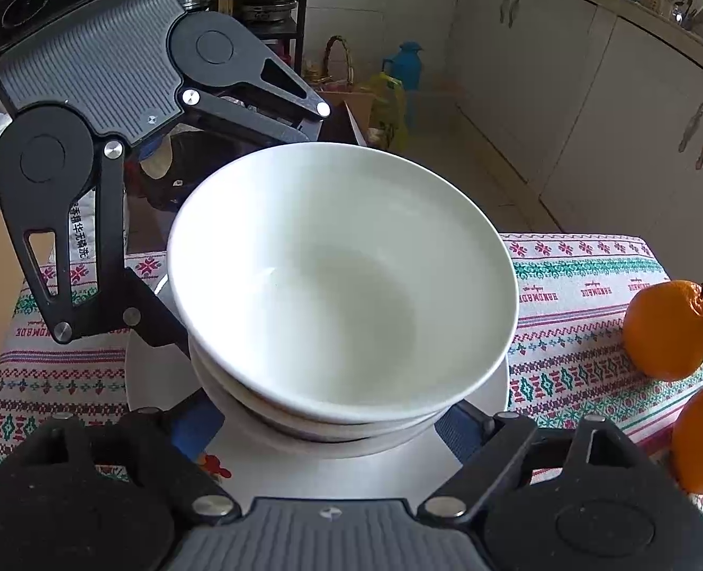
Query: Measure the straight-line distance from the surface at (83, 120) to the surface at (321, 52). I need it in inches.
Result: Roughly 64.0 in in a straight line.
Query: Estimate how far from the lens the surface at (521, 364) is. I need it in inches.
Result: The camera is 9.5 in from the surface at (521, 364).
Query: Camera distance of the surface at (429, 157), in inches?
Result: I'd estimate 57.4 in.
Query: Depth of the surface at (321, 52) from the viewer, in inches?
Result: It's roughly 57.3 in from the lens.
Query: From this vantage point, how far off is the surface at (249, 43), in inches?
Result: Estimated at 6.1 in.
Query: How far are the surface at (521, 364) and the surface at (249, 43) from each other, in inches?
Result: That's roughly 9.6 in.
